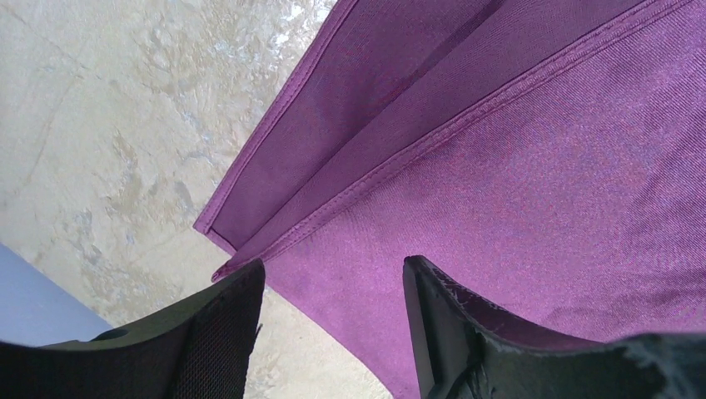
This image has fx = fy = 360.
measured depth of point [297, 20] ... 14.6 centimeters
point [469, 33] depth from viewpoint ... 13.1 centimeters
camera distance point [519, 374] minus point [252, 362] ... -23.2 centimeters
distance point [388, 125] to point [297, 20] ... 5.7 centimeters
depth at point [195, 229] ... 22.5 centimeters
